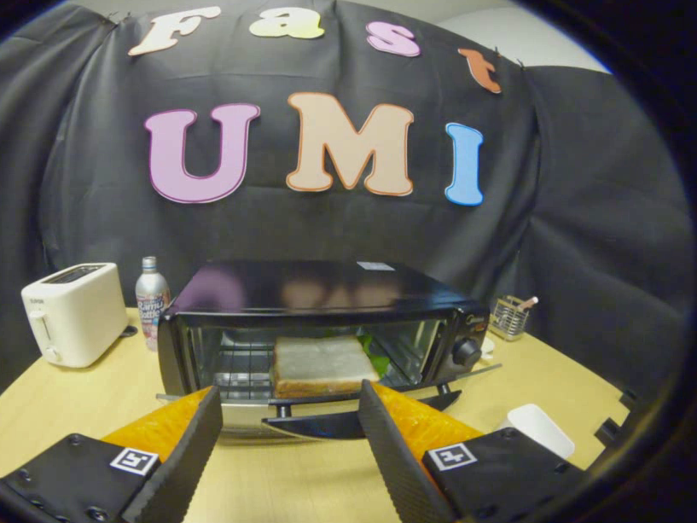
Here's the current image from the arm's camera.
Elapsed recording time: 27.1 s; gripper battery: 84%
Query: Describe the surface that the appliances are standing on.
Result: a light wood-coloured table
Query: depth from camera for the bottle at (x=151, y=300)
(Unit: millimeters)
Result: 376 mm
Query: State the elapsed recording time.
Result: 27.1 s
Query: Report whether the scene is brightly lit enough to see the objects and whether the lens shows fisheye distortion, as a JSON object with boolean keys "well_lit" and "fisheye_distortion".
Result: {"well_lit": true, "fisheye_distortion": true}
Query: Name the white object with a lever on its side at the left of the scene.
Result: a toaster
